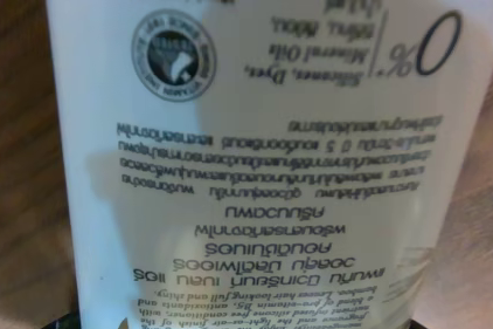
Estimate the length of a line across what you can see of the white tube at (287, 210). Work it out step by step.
Real size ≈ 6.2 cm
Edge pixels: (70, 210), (445, 210)
Apparent size = 445 - 70 = 375 px
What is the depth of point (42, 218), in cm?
8.2
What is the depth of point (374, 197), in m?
0.056
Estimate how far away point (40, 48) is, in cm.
6.8
